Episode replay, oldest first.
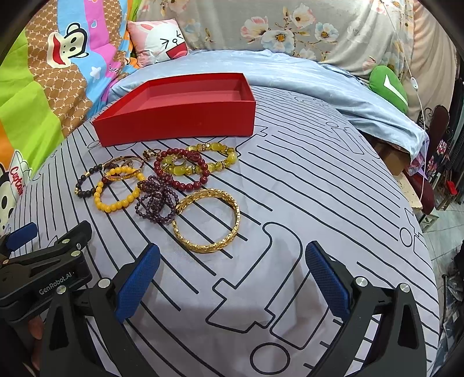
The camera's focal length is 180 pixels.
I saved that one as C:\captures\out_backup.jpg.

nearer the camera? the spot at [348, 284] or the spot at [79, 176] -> The spot at [348, 284].
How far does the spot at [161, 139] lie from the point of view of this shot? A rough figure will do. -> About 23 cm.
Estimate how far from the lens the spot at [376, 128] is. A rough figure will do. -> About 41 cm.
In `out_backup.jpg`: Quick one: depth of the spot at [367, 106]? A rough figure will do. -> About 41 cm.
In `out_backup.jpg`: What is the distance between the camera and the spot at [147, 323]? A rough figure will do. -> About 9 cm.
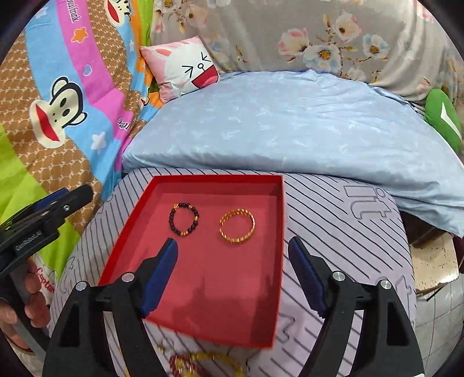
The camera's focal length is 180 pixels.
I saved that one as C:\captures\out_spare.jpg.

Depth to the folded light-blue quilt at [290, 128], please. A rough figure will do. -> About 40 cm.
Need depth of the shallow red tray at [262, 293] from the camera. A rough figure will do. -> About 20 cm.
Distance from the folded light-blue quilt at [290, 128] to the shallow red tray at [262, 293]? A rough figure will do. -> About 36 cm.
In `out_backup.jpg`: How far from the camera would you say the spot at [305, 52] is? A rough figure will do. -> About 86 cm.
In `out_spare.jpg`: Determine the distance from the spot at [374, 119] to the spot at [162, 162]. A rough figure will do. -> About 67 cm.
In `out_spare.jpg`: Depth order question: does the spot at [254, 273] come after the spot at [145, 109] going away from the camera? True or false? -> False.
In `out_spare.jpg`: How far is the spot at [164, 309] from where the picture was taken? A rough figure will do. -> About 20 cm.
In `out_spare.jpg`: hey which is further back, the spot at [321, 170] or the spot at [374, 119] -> The spot at [374, 119].
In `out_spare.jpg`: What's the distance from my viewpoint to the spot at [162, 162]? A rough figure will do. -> About 42 cm.
